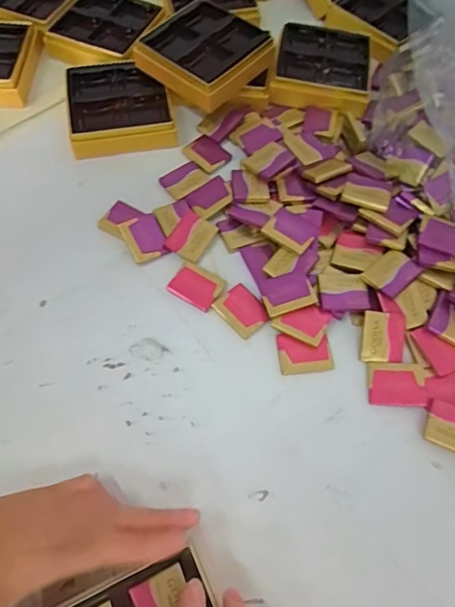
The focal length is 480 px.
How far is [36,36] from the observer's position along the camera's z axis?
0.509 m

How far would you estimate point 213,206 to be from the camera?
42.4 centimetres

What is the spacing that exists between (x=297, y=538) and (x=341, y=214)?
0.825ft

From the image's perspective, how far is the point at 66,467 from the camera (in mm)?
327

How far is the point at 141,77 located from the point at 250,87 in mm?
111

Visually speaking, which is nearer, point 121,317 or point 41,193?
point 121,317

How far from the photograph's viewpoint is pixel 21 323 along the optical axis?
37.8 centimetres

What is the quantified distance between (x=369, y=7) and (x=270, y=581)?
586 mm

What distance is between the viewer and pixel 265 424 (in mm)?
343

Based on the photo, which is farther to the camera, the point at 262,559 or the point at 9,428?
the point at 9,428

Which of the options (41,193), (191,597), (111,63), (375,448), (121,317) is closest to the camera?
(191,597)

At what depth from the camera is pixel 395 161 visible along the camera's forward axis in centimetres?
42.7

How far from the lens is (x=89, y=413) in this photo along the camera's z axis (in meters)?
0.346

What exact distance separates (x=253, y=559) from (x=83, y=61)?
0.487 m

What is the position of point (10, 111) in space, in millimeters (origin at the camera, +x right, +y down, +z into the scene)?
(-221, -195, 488)

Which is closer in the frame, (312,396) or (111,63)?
(312,396)

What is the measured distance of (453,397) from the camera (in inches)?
13.81

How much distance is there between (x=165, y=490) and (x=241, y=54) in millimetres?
381

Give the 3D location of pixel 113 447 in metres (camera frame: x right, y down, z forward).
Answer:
(-0.079, 0.100, 0.334)

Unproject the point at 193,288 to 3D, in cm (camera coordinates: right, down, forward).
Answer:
(-2.7, -1.2, 38.9)

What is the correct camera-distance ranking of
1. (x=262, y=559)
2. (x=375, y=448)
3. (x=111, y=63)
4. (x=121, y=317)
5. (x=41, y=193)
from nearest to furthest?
(x=262, y=559) → (x=375, y=448) → (x=121, y=317) → (x=41, y=193) → (x=111, y=63)

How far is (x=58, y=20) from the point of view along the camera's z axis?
0.510 m

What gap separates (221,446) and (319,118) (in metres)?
0.331
